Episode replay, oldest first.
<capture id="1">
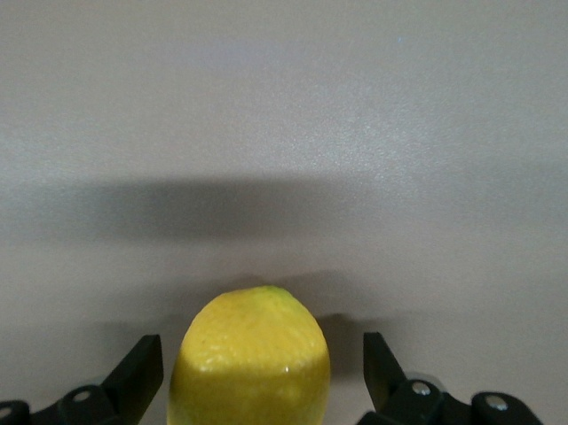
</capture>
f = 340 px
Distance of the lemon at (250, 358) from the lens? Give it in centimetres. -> About 11.6 centimeters
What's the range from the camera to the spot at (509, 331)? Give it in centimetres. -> About 16.9 centimeters
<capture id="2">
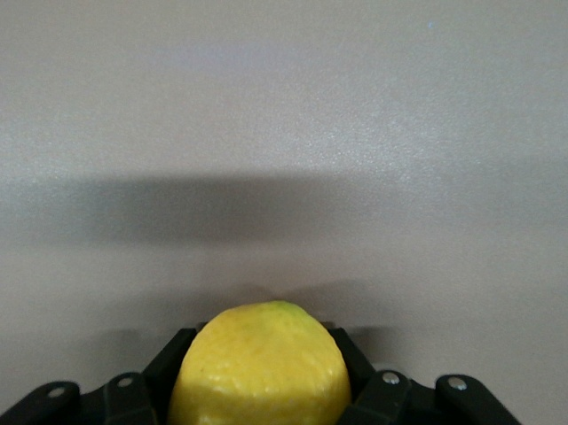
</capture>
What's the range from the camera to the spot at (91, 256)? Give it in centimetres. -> About 14.9 centimeters
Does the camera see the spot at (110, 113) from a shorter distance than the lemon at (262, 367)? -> Nope
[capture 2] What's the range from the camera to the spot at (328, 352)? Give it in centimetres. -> About 11.5 centimeters
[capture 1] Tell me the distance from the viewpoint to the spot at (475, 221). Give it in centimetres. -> About 16.3 centimeters
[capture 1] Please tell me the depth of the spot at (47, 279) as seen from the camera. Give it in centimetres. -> About 16.9 centimeters
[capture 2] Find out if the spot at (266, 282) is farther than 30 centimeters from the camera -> Nope
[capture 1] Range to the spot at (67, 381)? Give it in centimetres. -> About 17.5 centimeters
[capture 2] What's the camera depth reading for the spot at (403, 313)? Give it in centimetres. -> About 15.0 centimeters
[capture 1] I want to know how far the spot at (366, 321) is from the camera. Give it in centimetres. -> About 16.9 centimeters
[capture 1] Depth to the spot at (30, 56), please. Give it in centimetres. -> About 15.7 centimeters
